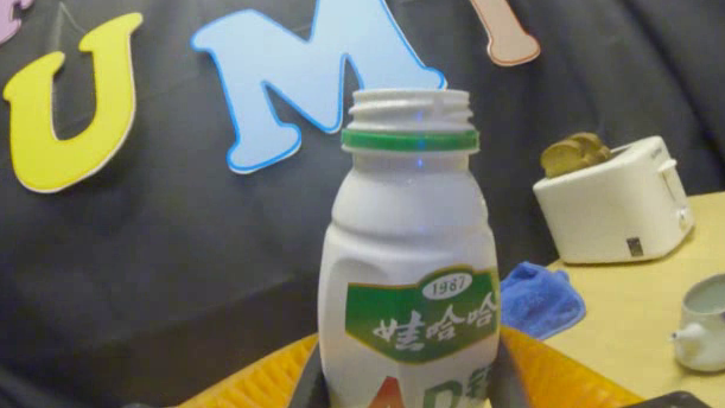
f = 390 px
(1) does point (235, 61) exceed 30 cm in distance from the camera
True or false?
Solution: true
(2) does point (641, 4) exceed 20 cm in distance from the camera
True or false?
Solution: true
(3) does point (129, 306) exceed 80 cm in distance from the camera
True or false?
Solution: false
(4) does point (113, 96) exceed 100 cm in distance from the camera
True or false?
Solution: false
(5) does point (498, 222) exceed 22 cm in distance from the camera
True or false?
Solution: true
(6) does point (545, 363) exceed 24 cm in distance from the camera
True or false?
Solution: false
